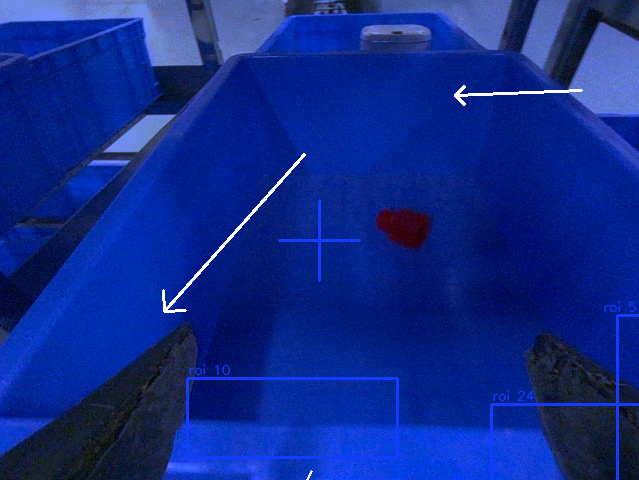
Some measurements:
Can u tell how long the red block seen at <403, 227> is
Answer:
6.5 centimeters
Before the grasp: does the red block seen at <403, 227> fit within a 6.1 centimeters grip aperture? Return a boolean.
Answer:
true
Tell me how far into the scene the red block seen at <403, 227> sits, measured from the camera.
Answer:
45.6 centimeters
